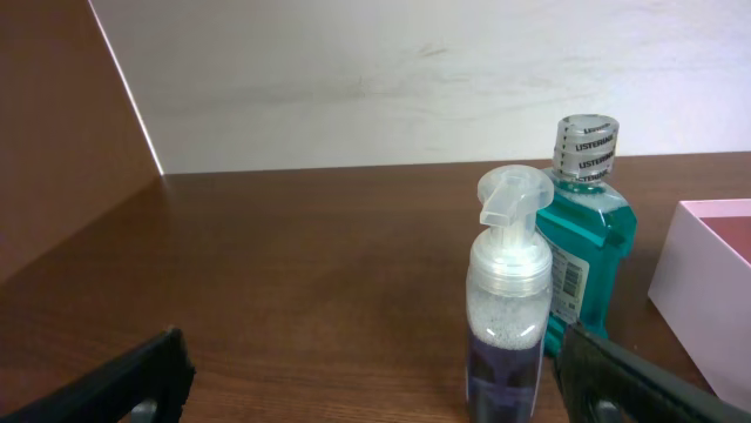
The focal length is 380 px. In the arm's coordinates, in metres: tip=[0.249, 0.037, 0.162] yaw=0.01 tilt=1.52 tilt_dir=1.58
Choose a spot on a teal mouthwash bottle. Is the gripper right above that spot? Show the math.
Teal mouthwash bottle: at (587, 235)
Where the gripper would land: below the picture
Gap right in the picture ≈ 0.122 m
Gap up in the picture ≈ 0.127 m
Picture right, in the arm's axes = (cos(yaw), sin(yaw)) = (cos(0.01), sin(0.01)) = (1.000, 0.010)
Picture up, in the arm's axes = (-sin(yaw), cos(yaw)) = (-0.010, 1.000)
Move = gap right · picture right + gap up · picture up = 0.122 · (1.000, 0.010) + 0.127 · (-0.010, 1.000) = (0.121, 0.128) m
Goal = tip + move = (0.249, 0.037) + (0.121, 0.128) = (0.370, 0.165) m
Length of the move = √(0.121² + 0.128²) = 0.176 m
Lined up (within 0.02 m)? 0.176 ≥ 0.02, so no
